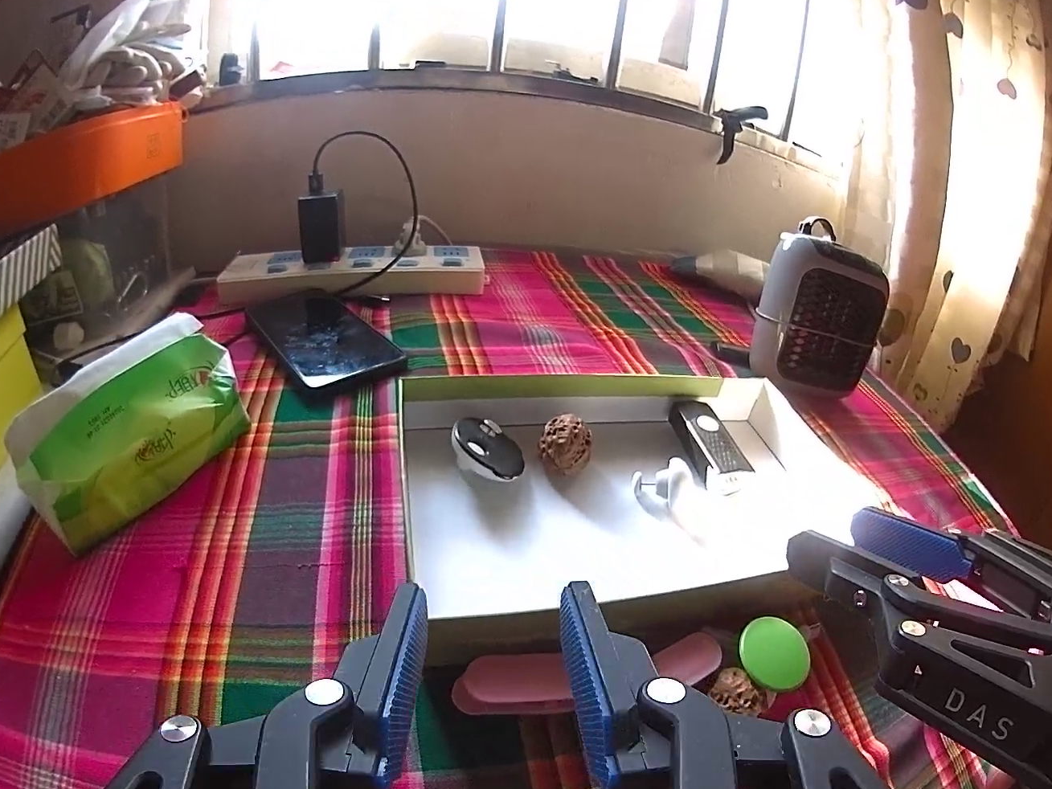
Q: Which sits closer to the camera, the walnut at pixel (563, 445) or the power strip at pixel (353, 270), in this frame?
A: The walnut, I think.
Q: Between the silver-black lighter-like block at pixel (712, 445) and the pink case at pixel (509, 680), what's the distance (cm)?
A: It's about 16.7 cm.
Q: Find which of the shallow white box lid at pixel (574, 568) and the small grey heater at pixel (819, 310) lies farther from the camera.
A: The small grey heater.
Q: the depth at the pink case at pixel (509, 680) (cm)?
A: 14.5 cm or so.
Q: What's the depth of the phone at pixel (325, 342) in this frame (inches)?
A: Estimated at 12.4 in.
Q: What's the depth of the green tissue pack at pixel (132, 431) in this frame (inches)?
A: 7.5 in, roughly.
